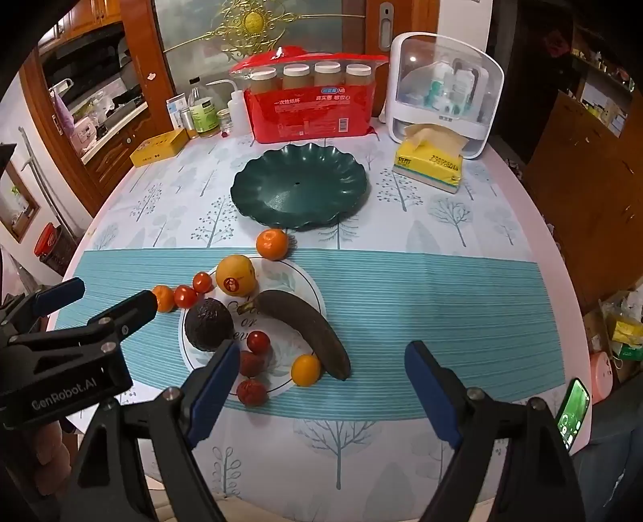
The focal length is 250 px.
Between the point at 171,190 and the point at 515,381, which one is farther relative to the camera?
the point at 171,190

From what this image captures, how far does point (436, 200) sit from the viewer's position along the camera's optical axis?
0.41 m

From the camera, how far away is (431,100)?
434mm

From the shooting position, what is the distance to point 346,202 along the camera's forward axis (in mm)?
382

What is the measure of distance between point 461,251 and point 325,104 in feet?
1.35

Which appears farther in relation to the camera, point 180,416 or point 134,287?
point 134,287

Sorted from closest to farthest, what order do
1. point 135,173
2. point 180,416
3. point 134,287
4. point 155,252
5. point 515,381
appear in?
point 180,416 → point 515,381 → point 134,287 → point 155,252 → point 135,173

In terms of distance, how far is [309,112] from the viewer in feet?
1.50

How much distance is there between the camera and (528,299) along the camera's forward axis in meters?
0.30

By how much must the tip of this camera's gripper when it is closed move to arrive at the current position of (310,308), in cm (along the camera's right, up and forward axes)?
(-1.5, -0.1, 15.0)

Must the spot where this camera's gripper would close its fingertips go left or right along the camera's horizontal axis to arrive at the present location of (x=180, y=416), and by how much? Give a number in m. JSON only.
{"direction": "left", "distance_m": 0.051}

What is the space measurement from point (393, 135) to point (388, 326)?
45.8 centimetres

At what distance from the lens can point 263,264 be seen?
0.35 metres

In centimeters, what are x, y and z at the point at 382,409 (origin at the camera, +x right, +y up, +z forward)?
(6.8, -15.1, 24.2)

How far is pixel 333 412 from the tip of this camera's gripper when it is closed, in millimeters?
162

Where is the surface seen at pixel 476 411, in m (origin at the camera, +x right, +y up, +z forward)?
(0.053, -0.046, 0.063)

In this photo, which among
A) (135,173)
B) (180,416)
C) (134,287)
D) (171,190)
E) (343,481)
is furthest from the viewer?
(135,173)

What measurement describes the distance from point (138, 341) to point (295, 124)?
0.54 meters

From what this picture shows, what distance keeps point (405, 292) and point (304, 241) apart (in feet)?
0.54

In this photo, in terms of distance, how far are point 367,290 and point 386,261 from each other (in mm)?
56

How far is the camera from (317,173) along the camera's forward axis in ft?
1.45

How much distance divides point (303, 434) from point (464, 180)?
55.3cm

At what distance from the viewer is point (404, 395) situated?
0.815 feet

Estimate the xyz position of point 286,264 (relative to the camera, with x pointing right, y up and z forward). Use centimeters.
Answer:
(-5.1, 1.7, 34.5)

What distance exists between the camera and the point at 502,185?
1.468ft

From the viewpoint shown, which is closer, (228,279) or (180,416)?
(180,416)

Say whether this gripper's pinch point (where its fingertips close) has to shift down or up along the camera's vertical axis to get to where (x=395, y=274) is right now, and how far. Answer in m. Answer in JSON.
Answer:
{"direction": "up", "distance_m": 0.039}
